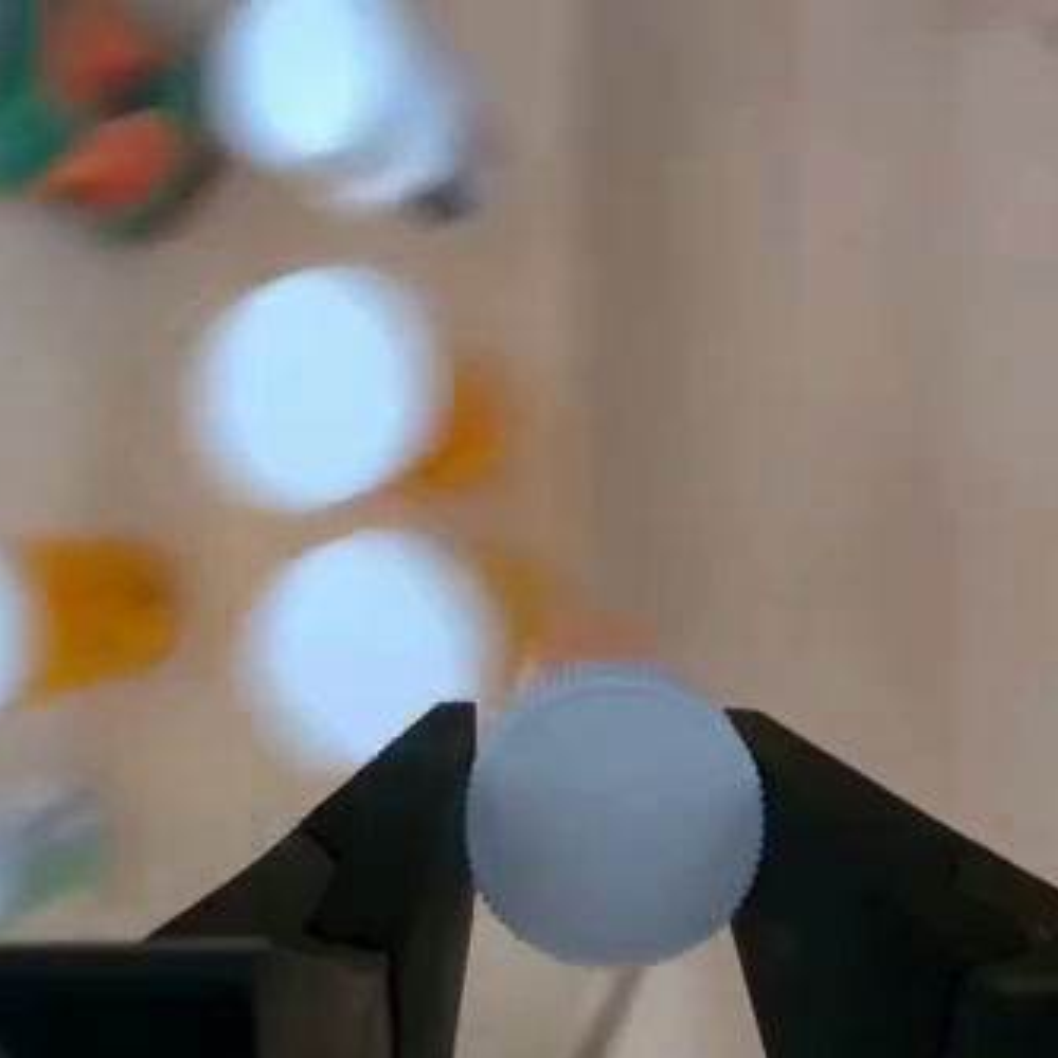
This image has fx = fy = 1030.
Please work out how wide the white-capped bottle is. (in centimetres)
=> 2.7
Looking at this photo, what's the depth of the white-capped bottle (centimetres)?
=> 8.8
